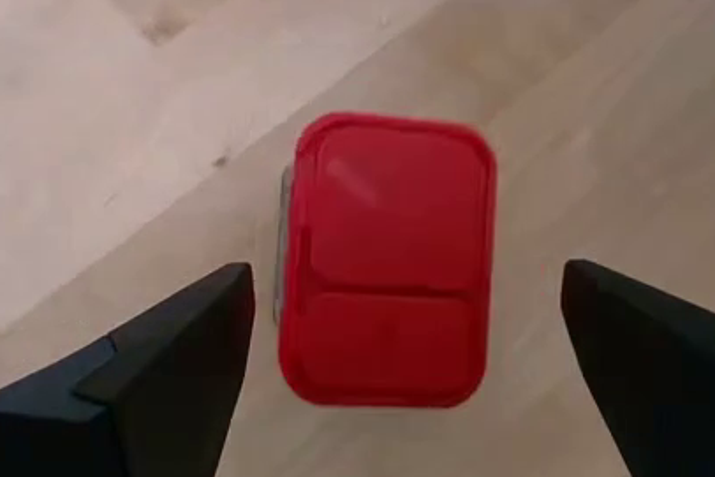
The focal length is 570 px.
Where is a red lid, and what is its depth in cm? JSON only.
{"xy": [386, 257], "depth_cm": 12.6}
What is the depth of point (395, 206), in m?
0.127
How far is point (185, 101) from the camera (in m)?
0.202
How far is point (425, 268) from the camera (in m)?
0.127
